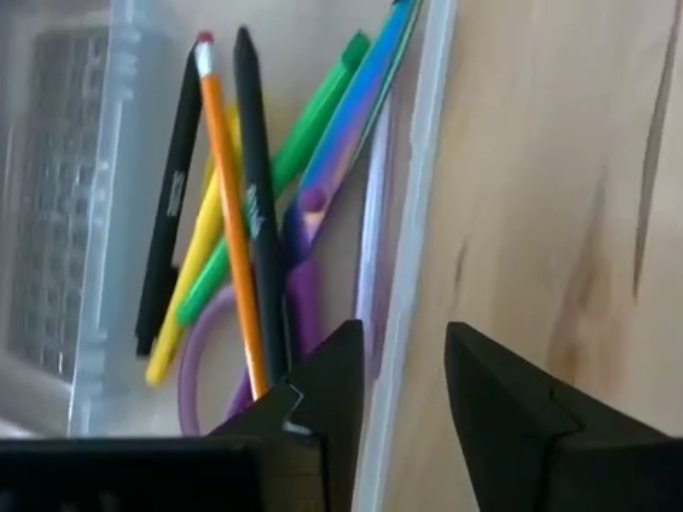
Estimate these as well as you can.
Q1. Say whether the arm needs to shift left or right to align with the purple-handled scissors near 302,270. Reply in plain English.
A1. With respect to the fingers, the purple-handled scissors near 302,270 is located on the left.

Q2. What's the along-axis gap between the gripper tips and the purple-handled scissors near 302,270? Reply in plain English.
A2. Moving straight along its axis, the tool tip reaches the level of the purple-handled scissors near 302,270 after 0.067 m.

